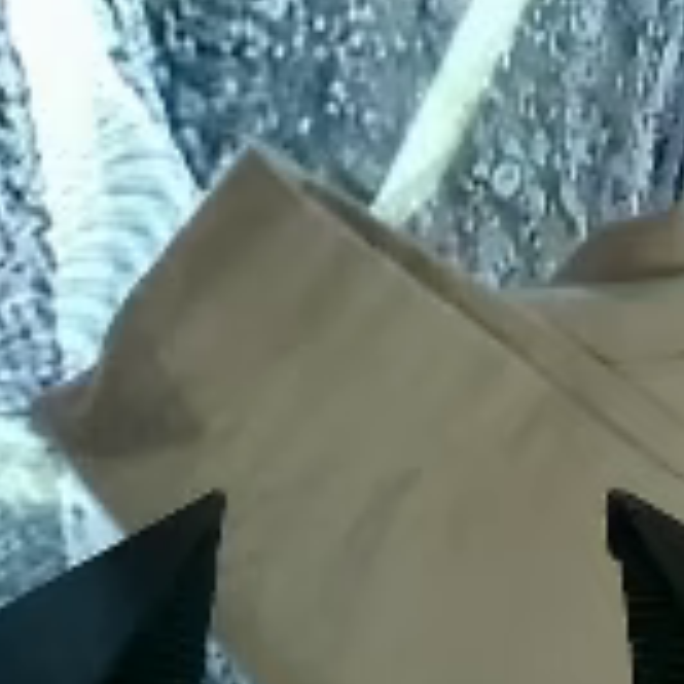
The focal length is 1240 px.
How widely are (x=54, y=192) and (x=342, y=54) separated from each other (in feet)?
0.181

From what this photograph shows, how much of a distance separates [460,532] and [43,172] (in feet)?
0.314

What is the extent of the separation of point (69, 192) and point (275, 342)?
0.039 m

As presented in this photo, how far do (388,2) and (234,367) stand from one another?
6.8cm

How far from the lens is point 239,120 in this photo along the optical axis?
0.200 metres

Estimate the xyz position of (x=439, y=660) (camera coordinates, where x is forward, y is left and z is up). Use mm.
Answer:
(229, -18, -59)

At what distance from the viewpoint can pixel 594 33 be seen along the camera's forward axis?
24.5 cm

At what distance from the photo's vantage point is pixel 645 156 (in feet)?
0.890

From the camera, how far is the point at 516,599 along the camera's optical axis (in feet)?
0.761

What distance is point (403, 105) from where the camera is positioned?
22.1cm

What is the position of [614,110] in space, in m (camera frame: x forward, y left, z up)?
(0.259, -0.058, 0.049)

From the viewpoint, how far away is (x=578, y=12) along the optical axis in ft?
0.787

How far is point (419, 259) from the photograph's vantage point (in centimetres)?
19.7

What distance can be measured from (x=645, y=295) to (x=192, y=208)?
85 millimetres

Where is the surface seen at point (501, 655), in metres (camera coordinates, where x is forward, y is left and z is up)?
(0.235, -0.030, -0.060)

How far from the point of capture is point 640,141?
0.880ft

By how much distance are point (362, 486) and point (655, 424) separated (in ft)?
0.200

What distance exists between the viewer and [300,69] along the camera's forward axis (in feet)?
0.668
